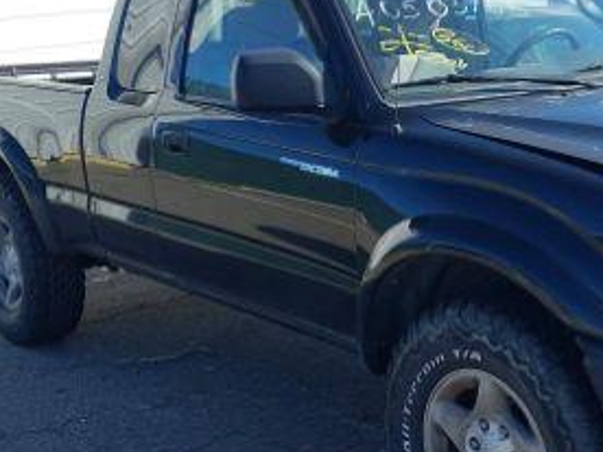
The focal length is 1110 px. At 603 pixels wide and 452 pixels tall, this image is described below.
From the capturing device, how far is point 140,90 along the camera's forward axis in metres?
4.69

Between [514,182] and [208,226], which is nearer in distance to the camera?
[514,182]

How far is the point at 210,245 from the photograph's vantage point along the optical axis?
170 inches

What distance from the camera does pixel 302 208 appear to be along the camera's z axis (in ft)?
12.4

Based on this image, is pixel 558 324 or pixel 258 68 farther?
pixel 258 68

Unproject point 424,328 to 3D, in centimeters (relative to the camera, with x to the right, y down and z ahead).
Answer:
(36, 30, 322)

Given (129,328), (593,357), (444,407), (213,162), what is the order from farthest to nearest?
(129,328), (213,162), (444,407), (593,357)

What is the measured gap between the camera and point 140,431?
460 cm

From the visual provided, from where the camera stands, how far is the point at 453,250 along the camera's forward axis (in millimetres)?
3051

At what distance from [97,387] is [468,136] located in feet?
8.44

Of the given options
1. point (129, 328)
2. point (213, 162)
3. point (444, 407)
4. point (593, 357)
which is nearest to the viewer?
point (593, 357)

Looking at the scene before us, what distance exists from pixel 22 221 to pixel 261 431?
1.82m

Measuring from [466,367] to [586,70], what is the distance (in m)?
1.46

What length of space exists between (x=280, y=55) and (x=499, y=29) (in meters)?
0.96

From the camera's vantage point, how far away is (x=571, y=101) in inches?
139

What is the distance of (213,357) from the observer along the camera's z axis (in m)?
5.45

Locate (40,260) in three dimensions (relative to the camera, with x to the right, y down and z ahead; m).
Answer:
(-1.25, 0.17, 5.54)

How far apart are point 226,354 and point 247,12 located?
1.93 metres

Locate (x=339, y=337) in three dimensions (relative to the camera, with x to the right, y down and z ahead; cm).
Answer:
(13, 38, 379)

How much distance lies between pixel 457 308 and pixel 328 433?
1468 mm

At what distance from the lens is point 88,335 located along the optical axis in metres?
5.97

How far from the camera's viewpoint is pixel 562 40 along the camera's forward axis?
4.13 meters

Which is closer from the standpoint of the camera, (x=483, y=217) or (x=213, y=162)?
(x=483, y=217)
